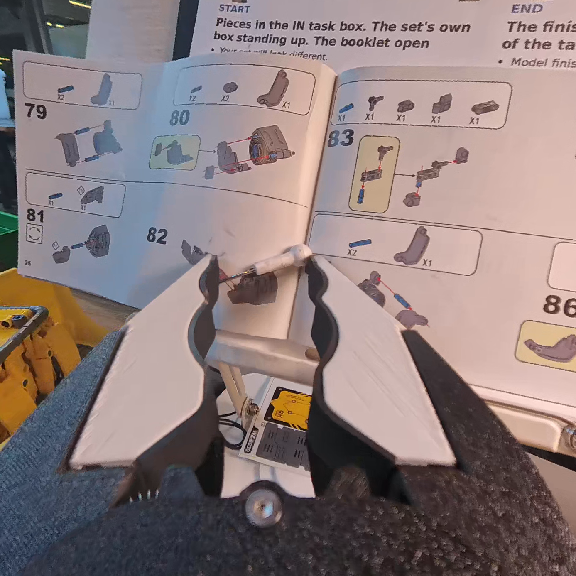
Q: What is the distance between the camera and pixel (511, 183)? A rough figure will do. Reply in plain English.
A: Looking through the camera, pixel (511, 183) is about 14 cm away.
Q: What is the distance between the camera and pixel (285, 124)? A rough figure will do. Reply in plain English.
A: Looking through the camera, pixel (285, 124) is about 15 cm away.
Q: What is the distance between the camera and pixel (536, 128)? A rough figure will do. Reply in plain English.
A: Looking through the camera, pixel (536, 128) is about 14 cm away.
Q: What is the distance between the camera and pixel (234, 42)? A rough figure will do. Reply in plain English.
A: Looking through the camera, pixel (234, 42) is about 17 cm away.
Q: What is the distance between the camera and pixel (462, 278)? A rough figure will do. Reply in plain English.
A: Looking through the camera, pixel (462, 278) is about 14 cm away.
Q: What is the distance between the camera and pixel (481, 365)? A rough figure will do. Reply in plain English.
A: Looking through the camera, pixel (481, 365) is about 14 cm away.
